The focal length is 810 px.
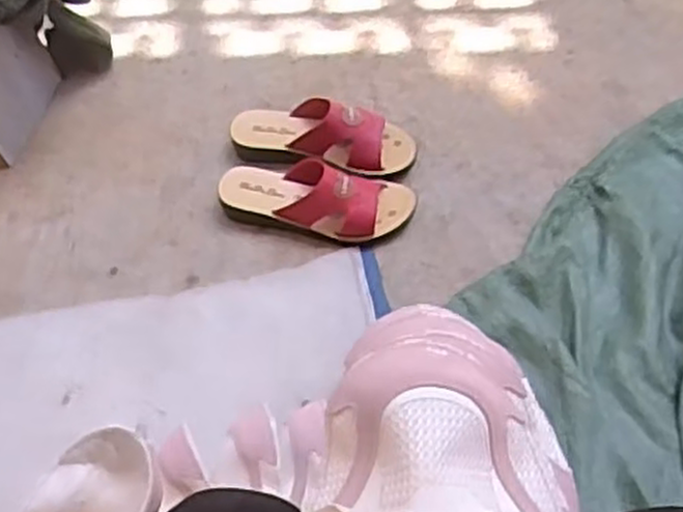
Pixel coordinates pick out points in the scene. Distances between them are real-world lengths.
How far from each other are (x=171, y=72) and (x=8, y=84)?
0.22 metres

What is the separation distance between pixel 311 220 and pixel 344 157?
4.45 inches

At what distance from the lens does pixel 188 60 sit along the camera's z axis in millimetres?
1154

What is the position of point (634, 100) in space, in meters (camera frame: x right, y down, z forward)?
(0.385, -0.205, 1.101)

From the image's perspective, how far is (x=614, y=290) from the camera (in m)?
0.92

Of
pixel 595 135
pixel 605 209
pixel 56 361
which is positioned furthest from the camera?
pixel 595 135

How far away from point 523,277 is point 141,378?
431mm

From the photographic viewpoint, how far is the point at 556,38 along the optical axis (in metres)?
1.17

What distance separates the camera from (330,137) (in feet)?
3.23

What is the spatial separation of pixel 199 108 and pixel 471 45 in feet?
1.29

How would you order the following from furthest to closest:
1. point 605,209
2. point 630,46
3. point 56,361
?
point 630,46, point 605,209, point 56,361

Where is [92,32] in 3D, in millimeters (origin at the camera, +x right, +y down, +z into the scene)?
(-348, -312, 1120)

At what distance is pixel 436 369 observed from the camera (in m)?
0.37

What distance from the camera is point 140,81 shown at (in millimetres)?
1126

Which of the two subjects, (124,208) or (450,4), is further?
(450,4)

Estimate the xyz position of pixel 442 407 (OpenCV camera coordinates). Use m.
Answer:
(0.044, 0.066, 0.356)

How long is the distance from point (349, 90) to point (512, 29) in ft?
0.85

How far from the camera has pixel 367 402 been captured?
366 mm

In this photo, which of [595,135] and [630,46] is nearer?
[595,135]

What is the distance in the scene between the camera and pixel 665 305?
0.91 m

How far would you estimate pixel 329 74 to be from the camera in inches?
44.96

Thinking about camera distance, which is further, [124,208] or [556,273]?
[124,208]

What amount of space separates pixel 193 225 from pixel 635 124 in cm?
56.5
